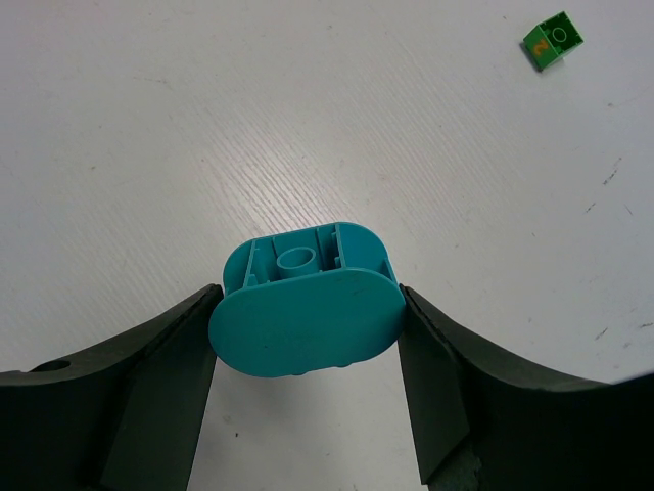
If the teal lego at [314, 301] were picked up and set down at the small green brick at [555, 36], it would have traveled across the image to the right.
Toward the small green brick at [555, 36], the teal lego at [314, 301] must move in the image in this vertical direction: up.
depth from camera, the small green brick at [555, 36] vs the teal lego at [314, 301]: farther
